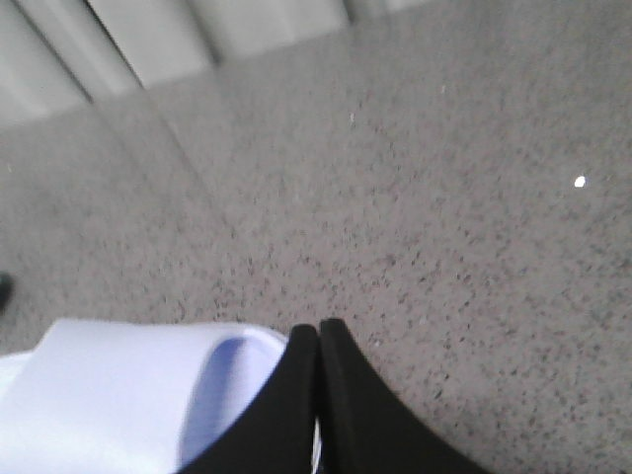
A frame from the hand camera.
> How far from the camera would you say point (212, 371) is? Use a full sentence.
The distance from the camera to point (212, 371) is 209 mm.
> How far from the camera would you say point (281, 275) is? Use a full sentence.
The distance from the camera to point (281, 275) is 279 mm.
> How far from the camera would you say point (166, 287) is? Use a full sentence.
The distance from the camera to point (166, 287) is 304 mm.
> How far from the camera would you say point (254, 275) is? Use a full sentence.
The distance from the camera to point (254, 275) is 287 mm.
> How far from the camera would you say point (56, 77) is? Use a full sentence.
The distance from the camera to point (56, 77) is 609 mm.
> How far from the camera would you say point (482, 210) is? Use a full sentence.
The distance from the camera to point (482, 210) is 266 mm.
> Point (212, 371) and point (254, 275): distance? Use a full sentence.
The direct distance between point (212, 371) and point (254, 275) works out to 85 mm.
